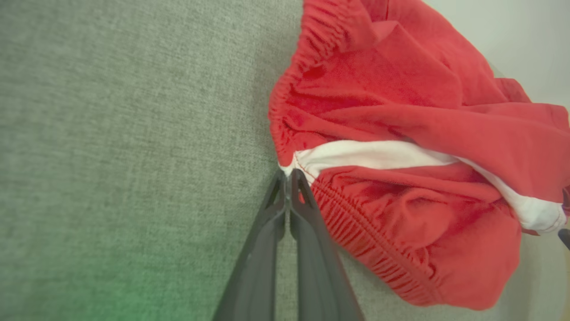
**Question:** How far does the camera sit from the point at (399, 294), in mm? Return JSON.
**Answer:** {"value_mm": 117}

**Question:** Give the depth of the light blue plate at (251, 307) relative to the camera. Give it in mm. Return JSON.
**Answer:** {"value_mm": null}

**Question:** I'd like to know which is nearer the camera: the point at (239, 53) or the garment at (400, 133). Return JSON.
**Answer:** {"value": "point at (239, 53)"}

